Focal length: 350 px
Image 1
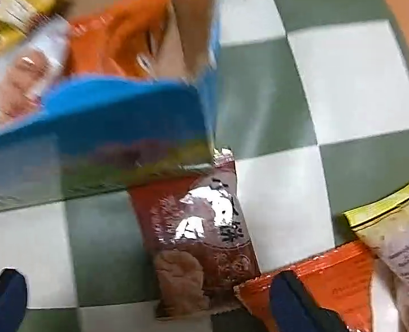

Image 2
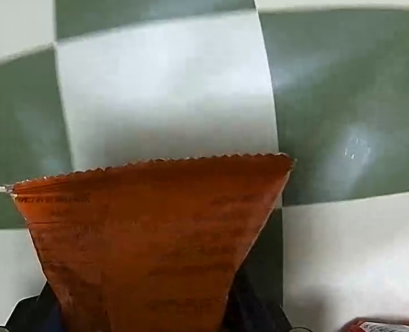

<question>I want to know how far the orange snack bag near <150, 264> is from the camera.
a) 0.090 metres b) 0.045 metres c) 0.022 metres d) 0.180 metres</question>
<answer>a) 0.090 metres</answer>
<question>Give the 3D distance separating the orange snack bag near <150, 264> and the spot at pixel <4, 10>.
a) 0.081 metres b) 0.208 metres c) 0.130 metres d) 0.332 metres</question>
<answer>c) 0.130 metres</answer>
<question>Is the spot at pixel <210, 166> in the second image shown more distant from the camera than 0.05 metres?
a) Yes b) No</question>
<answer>a) Yes</answer>
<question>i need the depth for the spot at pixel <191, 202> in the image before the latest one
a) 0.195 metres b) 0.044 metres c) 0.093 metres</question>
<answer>a) 0.195 metres</answer>
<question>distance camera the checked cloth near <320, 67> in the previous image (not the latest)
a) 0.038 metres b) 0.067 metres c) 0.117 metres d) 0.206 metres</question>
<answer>d) 0.206 metres</answer>
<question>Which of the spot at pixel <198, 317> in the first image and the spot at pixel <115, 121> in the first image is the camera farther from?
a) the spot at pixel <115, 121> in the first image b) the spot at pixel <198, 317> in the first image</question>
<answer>b) the spot at pixel <198, 317> in the first image</answer>
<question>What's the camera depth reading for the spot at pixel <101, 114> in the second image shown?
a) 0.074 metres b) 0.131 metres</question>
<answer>b) 0.131 metres</answer>
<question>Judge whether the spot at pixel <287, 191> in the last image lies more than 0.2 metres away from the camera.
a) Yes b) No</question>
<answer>b) No</answer>
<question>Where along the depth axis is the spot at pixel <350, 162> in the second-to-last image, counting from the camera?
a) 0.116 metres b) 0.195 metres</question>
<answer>b) 0.195 metres</answer>
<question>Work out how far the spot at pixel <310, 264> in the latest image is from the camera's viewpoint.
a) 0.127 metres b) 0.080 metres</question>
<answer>a) 0.127 metres</answer>
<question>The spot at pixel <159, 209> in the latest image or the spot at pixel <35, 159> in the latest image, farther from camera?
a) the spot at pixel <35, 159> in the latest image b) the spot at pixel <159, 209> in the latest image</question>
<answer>a) the spot at pixel <35, 159> in the latest image</answer>
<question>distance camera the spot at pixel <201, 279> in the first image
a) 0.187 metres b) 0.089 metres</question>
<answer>a) 0.187 metres</answer>
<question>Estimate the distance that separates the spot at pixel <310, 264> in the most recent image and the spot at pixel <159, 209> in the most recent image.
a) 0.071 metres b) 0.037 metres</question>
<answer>a) 0.071 metres</answer>
